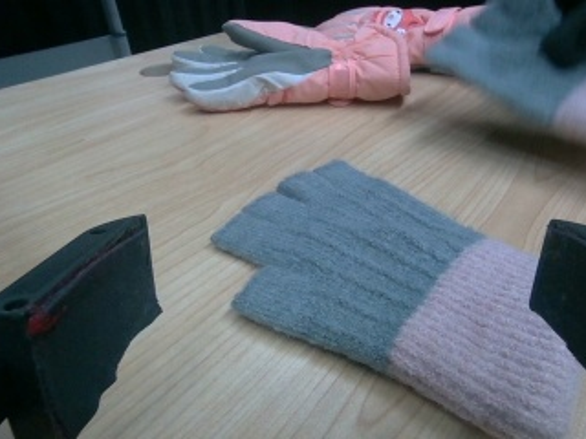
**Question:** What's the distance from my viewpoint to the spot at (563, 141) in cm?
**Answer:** roughly 27.3 centimeters

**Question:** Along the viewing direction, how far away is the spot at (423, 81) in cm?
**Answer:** roughly 37.8 centimeters

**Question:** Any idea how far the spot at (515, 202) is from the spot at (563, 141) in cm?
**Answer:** roughly 9.7 centimeters

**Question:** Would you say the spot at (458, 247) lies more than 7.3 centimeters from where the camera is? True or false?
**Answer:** true

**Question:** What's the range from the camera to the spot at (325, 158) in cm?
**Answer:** roughly 26.7 centimeters

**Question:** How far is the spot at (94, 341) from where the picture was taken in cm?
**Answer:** roughly 7.1 centimeters

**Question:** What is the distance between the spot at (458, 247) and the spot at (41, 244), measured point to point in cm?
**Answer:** roughly 20.5 centimeters

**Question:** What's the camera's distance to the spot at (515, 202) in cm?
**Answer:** roughly 21.8 centimeters

